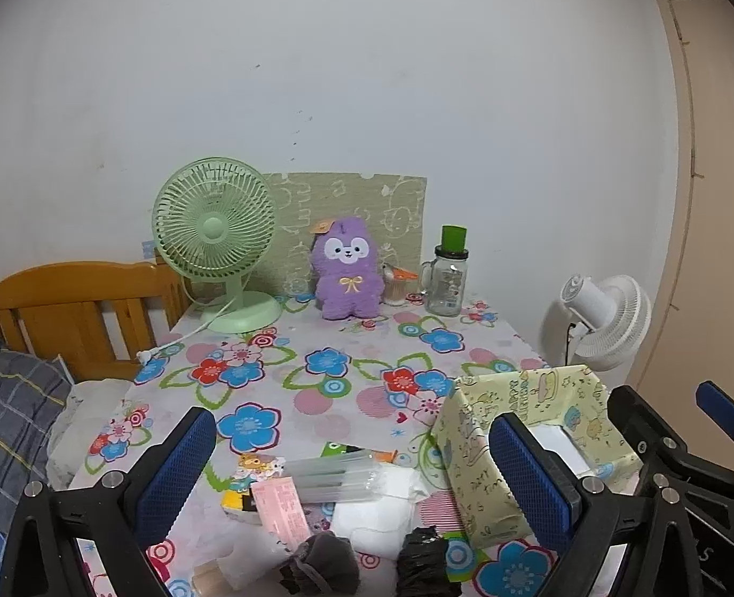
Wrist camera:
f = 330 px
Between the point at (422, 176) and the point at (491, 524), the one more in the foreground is the point at (491, 524).
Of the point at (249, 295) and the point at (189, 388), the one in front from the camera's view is the point at (189, 388).
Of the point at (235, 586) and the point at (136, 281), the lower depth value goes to the point at (235, 586).
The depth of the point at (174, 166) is 608 mm.
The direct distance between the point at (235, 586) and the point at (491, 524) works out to 214 mm.
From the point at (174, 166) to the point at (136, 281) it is 287 mm.
